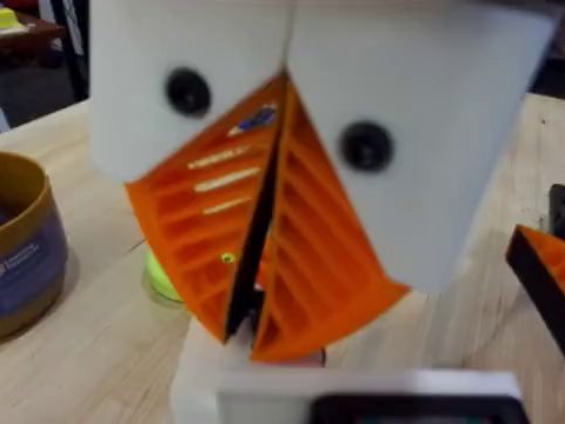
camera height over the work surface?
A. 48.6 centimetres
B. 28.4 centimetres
B
